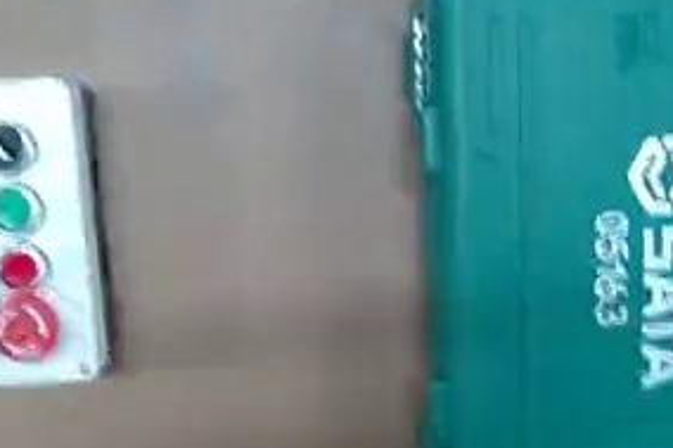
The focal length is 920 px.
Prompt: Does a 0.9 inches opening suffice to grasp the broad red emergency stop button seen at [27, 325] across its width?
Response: no

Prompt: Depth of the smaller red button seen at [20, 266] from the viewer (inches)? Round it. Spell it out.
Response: twenty inches

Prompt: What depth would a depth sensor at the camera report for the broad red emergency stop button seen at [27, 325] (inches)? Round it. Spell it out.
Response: twenty inches

